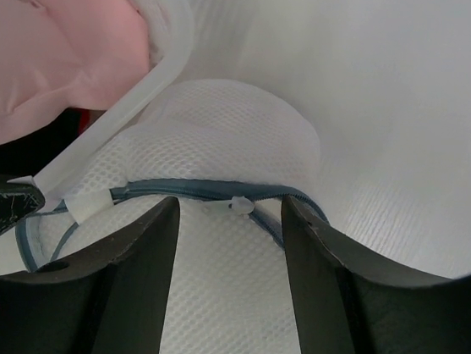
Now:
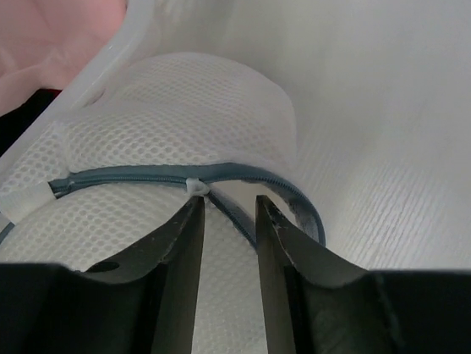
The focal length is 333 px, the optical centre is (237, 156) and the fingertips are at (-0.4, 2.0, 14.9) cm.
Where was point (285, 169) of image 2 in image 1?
[309, 190]
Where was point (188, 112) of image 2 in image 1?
[226, 135]
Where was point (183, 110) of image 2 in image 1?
[222, 133]
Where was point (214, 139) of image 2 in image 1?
[250, 160]
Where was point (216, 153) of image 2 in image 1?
[253, 172]
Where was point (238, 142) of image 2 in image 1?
[270, 164]
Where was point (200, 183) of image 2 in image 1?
[246, 200]
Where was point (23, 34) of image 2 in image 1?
[54, 57]
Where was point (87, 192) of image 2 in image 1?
[138, 202]
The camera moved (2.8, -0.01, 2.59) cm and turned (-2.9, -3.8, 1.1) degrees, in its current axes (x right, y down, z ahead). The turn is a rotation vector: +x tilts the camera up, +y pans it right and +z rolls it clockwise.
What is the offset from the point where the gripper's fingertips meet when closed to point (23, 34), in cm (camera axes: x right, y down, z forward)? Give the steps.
Match in image 1: (54, 57)
Lens distortion: small
Corrected for the turn = (54, 57) rotated by (2.9, 3.8, -1.1) degrees = (77, 45)
Parallax in x = 77 - 23 = 54 px
Pixels from centre = 77 - 237 = -160 px
Depth = (focal length * move right - pixels from centre * move ahead) / parallax = (333 * 2.8 - (-160) * 2.59) / 54 = (932.4 - (-414.4)) / 54 = 1346.8 / 54 = 24.9 cm
Right of the camera: about -16.3 cm
Down from the camera: about -9.3 cm
From the fingertips = (right, down, depth) - fingertips = (-16.3, -9.3, 24.9) - (-0.4, 2.0, 14.9) = (-15.9, -11.3, 10.0) cm
Between the fingers? no
